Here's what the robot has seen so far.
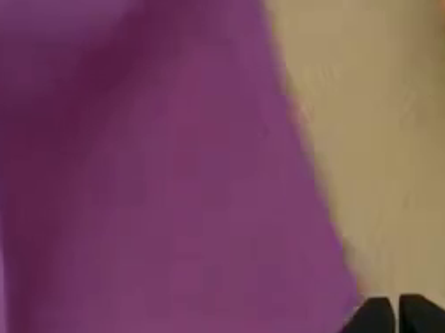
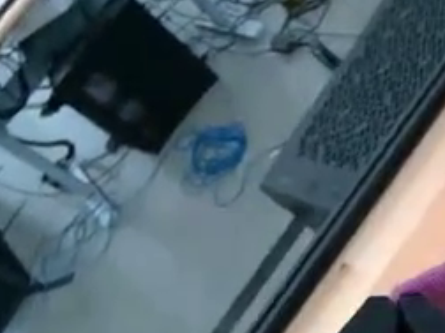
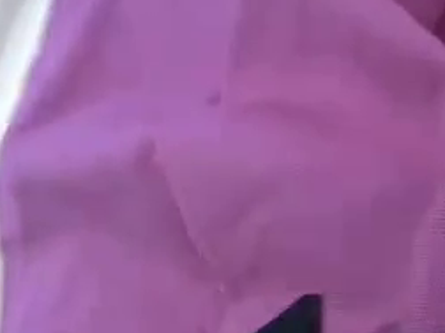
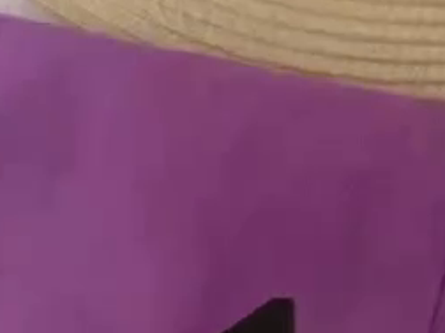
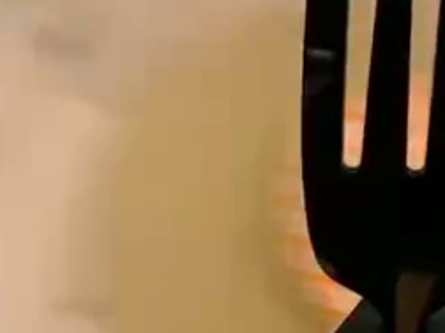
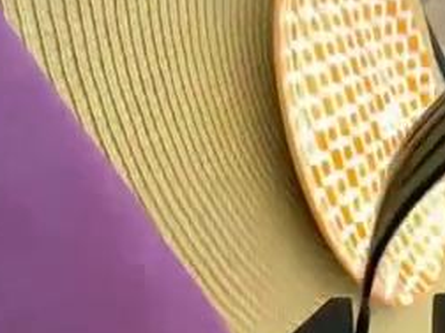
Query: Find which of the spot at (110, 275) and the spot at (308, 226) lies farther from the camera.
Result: Looks like the spot at (308, 226).
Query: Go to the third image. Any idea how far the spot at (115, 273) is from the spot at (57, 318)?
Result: It's about 2.8cm.
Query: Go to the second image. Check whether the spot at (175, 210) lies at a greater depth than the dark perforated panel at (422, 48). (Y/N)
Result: Y
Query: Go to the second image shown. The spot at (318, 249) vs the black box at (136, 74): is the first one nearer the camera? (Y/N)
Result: Y
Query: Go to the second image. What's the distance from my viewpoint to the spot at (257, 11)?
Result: Around 275.7cm.
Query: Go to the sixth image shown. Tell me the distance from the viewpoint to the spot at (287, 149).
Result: 27.3cm, roughly.
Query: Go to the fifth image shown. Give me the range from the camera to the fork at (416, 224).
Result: 9.3cm.
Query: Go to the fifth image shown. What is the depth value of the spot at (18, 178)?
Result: 35.5cm.
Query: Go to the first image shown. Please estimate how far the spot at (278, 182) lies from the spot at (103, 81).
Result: They're about 7.5cm apart.
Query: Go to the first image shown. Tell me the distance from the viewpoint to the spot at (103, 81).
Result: It's 21.8cm away.
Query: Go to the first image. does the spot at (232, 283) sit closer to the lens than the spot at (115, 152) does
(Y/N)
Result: Y
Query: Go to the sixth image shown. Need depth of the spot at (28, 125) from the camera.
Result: 17.5cm, roughly.
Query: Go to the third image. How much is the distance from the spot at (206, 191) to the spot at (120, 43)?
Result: I get 11.3cm.
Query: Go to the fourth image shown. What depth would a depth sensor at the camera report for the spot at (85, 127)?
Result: Around 16.0cm.
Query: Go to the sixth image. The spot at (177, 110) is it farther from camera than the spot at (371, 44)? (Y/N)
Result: N
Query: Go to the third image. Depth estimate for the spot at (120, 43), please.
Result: Around 27.4cm.
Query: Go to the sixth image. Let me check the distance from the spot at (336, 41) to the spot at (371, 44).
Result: My estimate is 4.8cm.
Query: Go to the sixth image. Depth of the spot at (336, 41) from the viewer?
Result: About 32.6cm.
